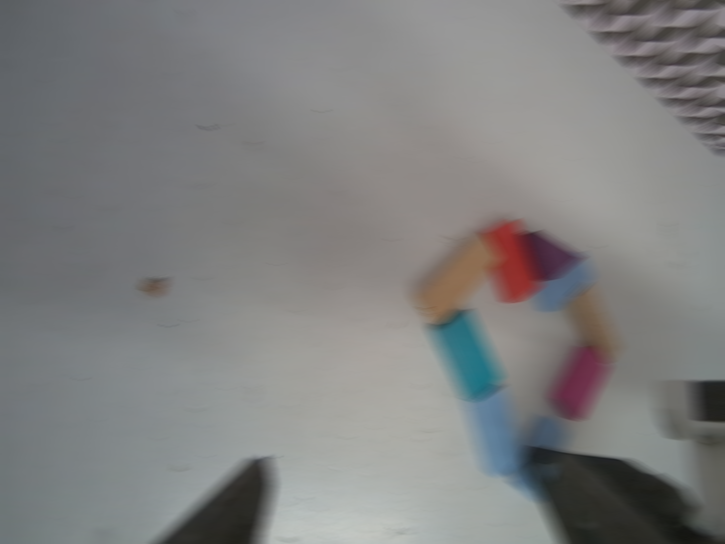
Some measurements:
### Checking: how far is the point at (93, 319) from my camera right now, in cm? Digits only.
16.5

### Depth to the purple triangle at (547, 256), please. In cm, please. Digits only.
24.3

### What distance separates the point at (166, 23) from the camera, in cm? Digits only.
19.4

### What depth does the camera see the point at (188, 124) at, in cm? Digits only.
19.1

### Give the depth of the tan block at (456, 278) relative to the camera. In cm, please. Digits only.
23.0

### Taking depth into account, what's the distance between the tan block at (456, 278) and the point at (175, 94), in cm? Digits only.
21.3

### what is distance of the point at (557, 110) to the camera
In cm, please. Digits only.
31.9

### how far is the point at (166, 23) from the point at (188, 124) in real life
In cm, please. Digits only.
5.8

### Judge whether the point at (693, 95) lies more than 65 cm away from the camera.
no

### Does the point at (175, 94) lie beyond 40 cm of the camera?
no

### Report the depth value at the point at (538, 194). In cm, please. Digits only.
29.5

